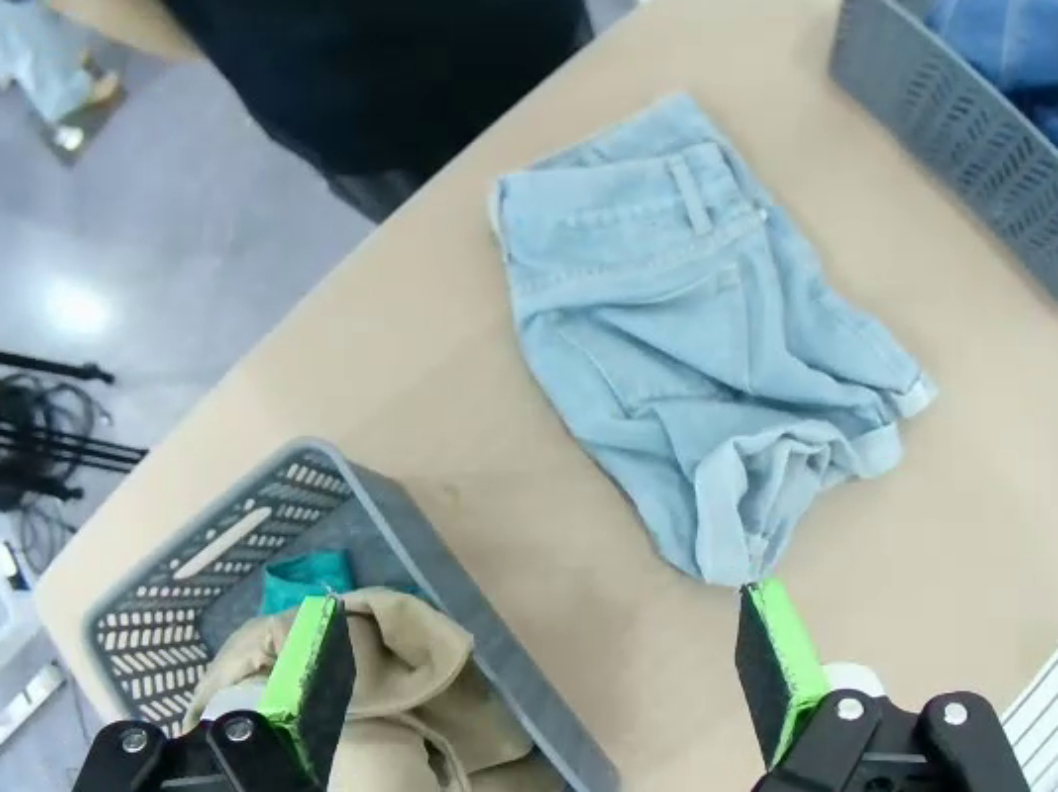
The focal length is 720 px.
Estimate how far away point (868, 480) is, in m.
0.440
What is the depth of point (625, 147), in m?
0.493
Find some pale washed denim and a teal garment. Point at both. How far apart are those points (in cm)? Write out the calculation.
Pale washed denim: at (690, 343), depth ≈ 43.4 cm
Teal garment: at (316, 573), depth ≈ 47.1 cm
Gap in the image plane ≈ 29.1 cm
Depth gap = 47.1 - 43.4 = 3.7 cm
Total distance = √(gap in the image plane² + depth gap²) = √(29.1² + 3.7²) = 29.3 cm
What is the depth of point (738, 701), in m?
0.427
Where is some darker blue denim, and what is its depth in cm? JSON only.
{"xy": [1055, 58], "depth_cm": 34.0}
